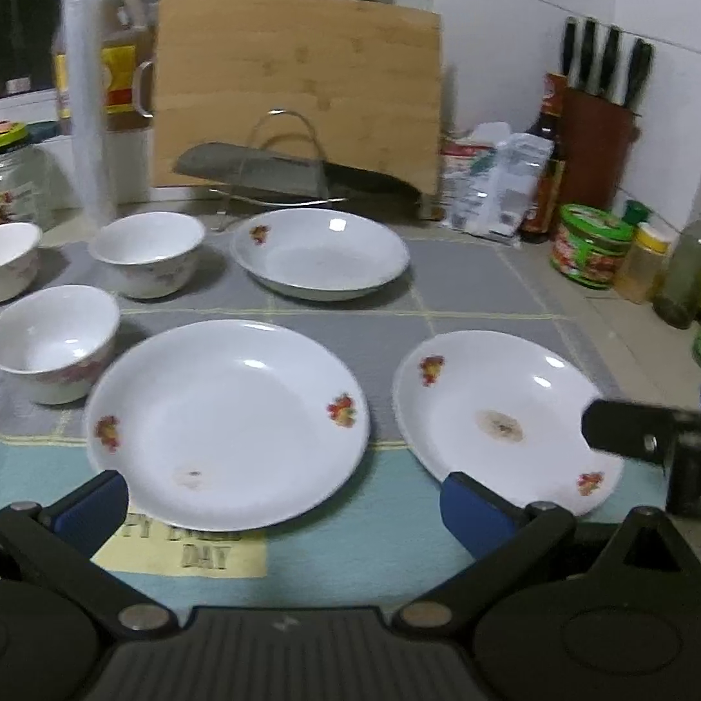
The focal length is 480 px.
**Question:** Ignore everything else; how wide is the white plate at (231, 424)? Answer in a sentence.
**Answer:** The estimated width of the white plate at (231, 424) is 180 mm.

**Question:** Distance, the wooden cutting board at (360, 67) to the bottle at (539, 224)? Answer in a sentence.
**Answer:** The wooden cutting board at (360, 67) and the bottle at (539, 224) sit about 317 mm from each other.

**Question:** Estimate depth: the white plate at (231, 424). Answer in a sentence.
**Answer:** The white plate at (231, 424) is at a depth of 325 mm.

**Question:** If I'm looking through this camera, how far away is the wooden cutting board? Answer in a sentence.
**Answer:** Measured from the camera, the wooden cutting board is 495 mm away.

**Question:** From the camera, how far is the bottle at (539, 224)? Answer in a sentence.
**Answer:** The bottle at (539, 224) appears at a camera distance of 574 mm.

